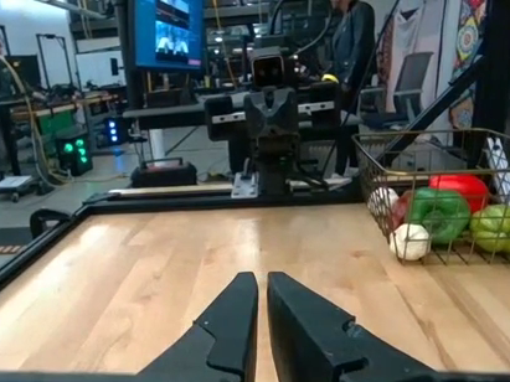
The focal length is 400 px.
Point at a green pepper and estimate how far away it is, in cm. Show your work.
Pixel: (438, 208)
Endpoints: (411, 208), (467, 223)
Size in pixels = √((467 − 411)² + (223 − 208)²) = 58 px
Real size ≈ 7.2 cm
Depth = focal length × real size ÷ size in pixels = 400 × 7.2 ÷ 58 = 49.7 cm
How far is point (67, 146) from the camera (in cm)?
523.6
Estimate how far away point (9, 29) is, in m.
5.298
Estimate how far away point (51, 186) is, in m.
4.746
